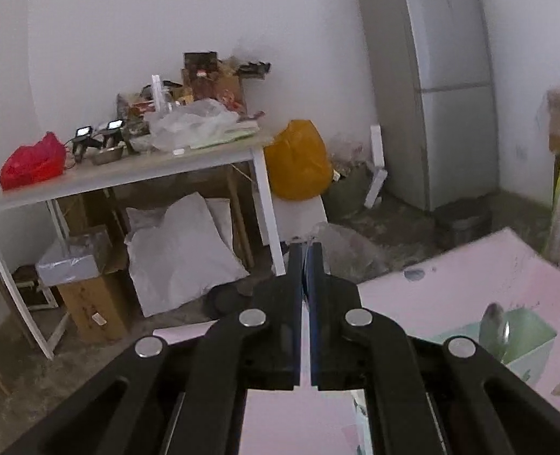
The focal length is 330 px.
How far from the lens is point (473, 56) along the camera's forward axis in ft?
5.032

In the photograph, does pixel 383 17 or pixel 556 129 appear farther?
pixel 383 17

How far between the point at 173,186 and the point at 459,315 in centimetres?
167.8

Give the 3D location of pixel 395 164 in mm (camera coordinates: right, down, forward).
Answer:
(767, -404, 2072)

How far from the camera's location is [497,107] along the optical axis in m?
1.703

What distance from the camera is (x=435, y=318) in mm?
467

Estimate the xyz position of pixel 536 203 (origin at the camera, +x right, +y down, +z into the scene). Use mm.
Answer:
(1593, -81, 1618)

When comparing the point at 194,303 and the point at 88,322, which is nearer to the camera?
the point at 88,322

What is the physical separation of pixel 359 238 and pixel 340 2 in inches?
63.63

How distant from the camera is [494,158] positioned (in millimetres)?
1808

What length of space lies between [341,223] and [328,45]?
3.877 ft

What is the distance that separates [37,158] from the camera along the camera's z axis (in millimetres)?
950

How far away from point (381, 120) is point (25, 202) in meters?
2.077

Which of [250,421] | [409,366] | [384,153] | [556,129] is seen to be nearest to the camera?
[409,366]

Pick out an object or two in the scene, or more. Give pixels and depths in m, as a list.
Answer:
- cluttered white table [131,174]: 0.881 m
- holder [525,340]: 0.236 m

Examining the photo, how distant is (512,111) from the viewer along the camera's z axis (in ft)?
5.216

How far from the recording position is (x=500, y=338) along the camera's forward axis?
0.224m

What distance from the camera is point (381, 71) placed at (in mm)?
1888
